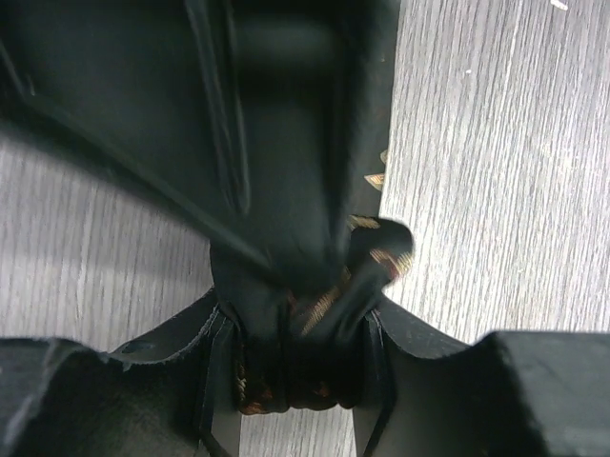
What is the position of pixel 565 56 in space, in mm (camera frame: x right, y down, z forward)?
(120, -81, 171)

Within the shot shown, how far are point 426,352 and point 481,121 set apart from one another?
13.7 cm

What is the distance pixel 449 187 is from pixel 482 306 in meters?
0.06

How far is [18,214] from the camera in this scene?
147 mm

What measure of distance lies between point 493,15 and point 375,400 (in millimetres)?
174

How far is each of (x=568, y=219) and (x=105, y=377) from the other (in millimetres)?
197

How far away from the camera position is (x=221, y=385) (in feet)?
0.28

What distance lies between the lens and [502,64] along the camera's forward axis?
16.8 centimetres

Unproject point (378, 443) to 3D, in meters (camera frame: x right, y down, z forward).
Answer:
(0.016, 0.047, 0.081)

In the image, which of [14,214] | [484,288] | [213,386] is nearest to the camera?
[213,386]

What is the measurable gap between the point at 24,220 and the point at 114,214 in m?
0.04

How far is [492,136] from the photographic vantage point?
0.551ft

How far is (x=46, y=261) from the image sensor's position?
14.8 centimetres

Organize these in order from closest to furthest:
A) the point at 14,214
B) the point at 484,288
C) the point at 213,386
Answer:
1. the point at 213,386
2. the point at 14,214
3. the point at 484,288

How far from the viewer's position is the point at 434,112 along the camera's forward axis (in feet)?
0.54

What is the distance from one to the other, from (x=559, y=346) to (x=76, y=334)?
16.7cm

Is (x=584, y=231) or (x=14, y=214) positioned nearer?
(x=14, y=214)

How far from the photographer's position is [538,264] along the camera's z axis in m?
0.17

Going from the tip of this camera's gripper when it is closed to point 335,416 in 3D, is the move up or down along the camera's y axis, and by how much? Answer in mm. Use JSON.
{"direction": "down", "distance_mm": 63}

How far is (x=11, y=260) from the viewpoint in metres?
0.15

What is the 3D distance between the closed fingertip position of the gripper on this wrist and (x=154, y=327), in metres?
0.06

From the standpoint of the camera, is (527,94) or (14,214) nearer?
(14,214)

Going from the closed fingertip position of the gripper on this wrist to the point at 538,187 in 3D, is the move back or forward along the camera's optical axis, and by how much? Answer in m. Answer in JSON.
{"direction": "forward", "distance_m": 0.022}

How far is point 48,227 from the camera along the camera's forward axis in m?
0.15

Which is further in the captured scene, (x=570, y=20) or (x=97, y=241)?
(x=570, y=20)

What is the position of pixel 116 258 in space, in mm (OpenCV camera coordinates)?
(-77, 11, 151)

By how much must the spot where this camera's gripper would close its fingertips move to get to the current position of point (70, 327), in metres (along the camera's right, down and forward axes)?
(-0.092, 0.021, 0.001)
